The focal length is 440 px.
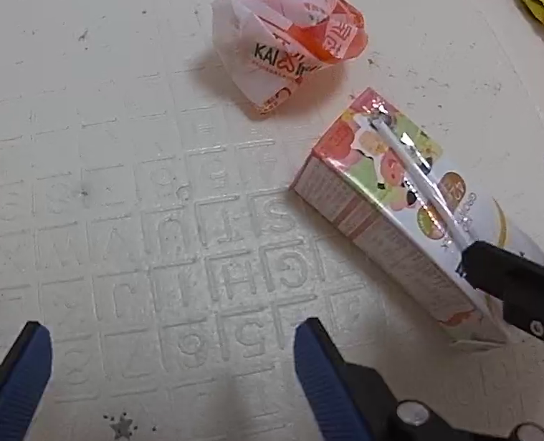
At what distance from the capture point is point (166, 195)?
0.191 metres

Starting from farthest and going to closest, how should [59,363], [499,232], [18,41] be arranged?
[18,41]
[499,232]
[59,363]

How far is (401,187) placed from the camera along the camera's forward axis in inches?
6.84

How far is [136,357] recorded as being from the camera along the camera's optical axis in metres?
0.164

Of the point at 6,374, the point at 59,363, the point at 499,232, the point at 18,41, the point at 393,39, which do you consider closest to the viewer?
the point at 6,374

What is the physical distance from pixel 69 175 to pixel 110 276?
0.053m

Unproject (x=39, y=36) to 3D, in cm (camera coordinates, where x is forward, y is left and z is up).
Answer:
(21.0, 12.8, 10.7)

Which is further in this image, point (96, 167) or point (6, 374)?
point (96, 167)

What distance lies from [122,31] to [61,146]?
8.1cm

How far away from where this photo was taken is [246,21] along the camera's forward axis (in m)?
0.177

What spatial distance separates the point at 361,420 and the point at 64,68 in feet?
0.706

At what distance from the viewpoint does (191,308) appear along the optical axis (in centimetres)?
17.6

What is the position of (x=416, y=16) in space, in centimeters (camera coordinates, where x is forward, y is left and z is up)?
(27.1, -10.6, 13.7)

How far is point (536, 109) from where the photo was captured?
26.7 cm

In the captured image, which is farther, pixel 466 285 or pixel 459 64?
pixel 459 64

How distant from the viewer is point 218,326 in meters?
0.176

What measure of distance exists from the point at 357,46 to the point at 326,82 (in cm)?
3.2

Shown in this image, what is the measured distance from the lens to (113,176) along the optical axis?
0.189 metres

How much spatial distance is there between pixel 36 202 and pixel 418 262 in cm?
16.8

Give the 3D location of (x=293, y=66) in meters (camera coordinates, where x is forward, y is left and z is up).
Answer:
(0.189, -0.012, 0.068)

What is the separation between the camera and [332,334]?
0.184 metres

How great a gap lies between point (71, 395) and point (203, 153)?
4.84 inches
